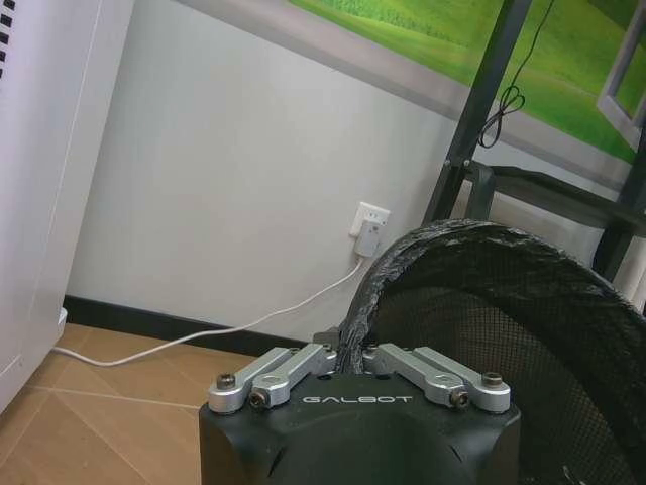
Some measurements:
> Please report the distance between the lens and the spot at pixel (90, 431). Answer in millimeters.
Around 585 mm
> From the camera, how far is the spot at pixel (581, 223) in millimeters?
Around 1064 mm
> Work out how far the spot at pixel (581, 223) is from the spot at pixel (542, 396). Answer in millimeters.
Around 973 mm
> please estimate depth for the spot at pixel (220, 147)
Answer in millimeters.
Around 843 mm
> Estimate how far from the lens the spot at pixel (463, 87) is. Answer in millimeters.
Around 952 mm
